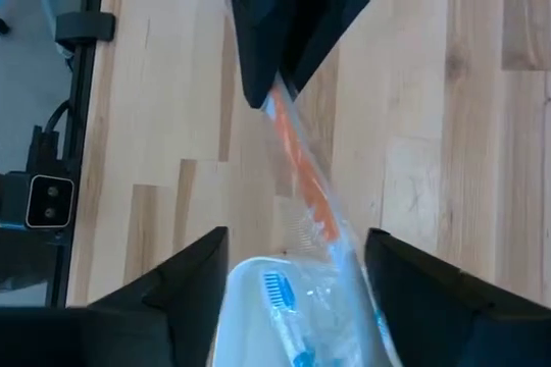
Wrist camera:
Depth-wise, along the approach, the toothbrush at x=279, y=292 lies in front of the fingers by 9.2 cm.
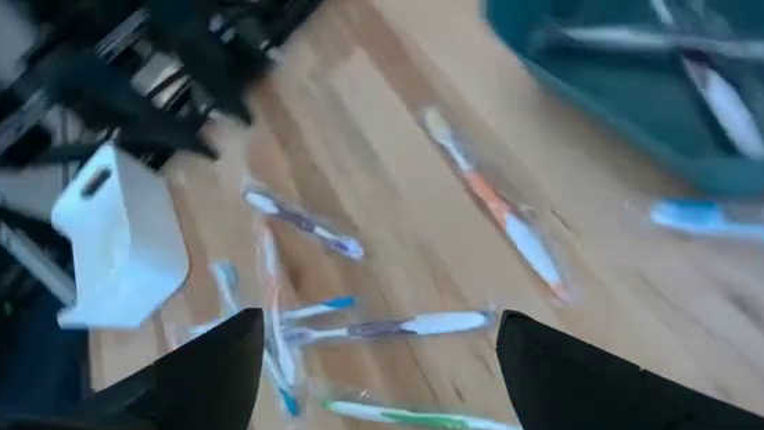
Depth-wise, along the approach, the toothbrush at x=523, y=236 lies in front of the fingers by 19.7 cm.
